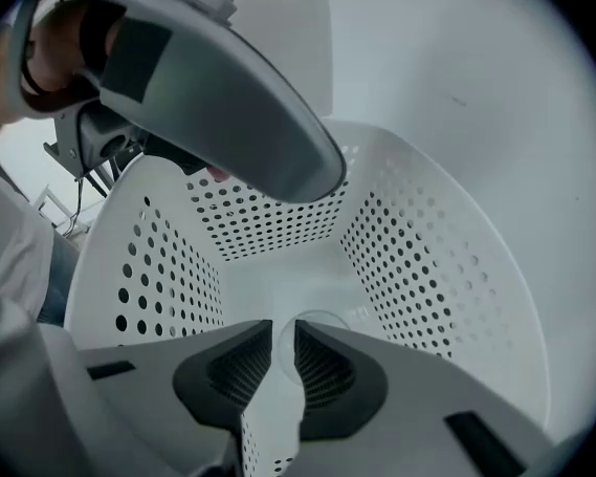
camera depth of the point at [201, 315]: 6 inches
the point at [201, 315] to the point at [327, 226] straight line: 9 inches
viewer distance to the point at [285, 301]: 9 inches
direct distance the point at [385, 267]–the point at [280, 280]: 6 inches
the point at [327, 226] camera depth: 10 inches
the point at [280, 280] distance from lens: 10 inches
z offset the point at [263, 296] from the point at [385, 267]: 2 inches
measured depth of the point at [285, 237]: 9 inches
